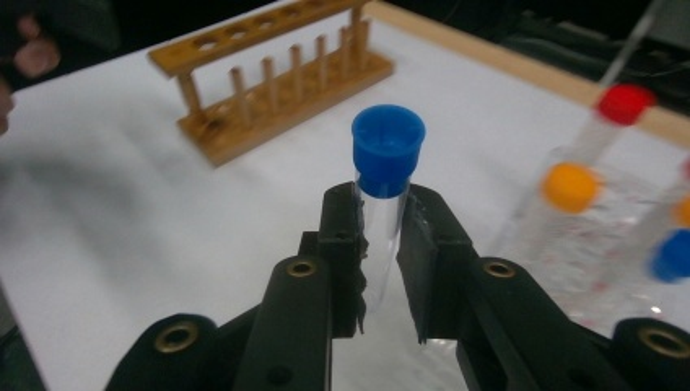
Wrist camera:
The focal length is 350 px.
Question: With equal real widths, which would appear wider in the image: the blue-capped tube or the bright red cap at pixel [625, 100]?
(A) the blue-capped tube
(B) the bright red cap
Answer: A

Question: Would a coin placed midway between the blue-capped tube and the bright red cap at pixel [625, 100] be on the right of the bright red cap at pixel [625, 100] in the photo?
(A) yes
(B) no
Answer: B

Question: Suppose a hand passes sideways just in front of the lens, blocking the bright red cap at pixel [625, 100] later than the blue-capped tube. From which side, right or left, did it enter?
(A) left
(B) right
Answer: A

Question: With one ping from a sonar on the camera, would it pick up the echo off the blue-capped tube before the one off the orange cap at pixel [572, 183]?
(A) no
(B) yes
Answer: B

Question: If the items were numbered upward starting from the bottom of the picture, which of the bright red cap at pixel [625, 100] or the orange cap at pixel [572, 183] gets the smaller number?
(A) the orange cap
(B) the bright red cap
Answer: A

